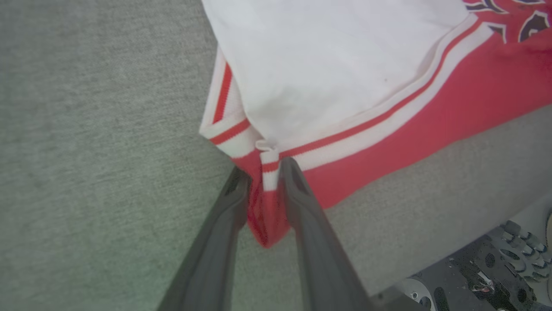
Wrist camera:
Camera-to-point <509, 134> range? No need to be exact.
approx. 0.13 m
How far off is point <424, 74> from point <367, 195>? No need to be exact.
approx. 0.08 m
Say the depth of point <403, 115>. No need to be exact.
approx. 0.12 m
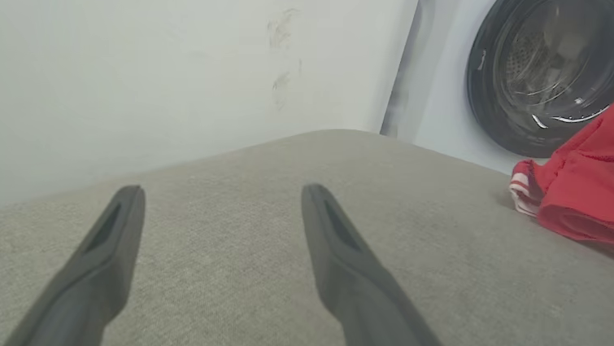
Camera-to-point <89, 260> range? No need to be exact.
approx. 0.07 m
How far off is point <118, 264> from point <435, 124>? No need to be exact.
approx. 1.07 m
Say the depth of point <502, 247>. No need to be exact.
approx. 0.31 m
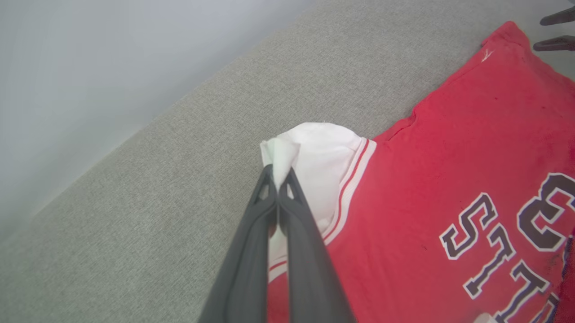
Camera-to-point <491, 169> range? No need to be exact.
approx. 0.21 m
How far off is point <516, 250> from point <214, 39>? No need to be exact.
approx. 0.50 m
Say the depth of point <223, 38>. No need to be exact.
approx. 0.42 m
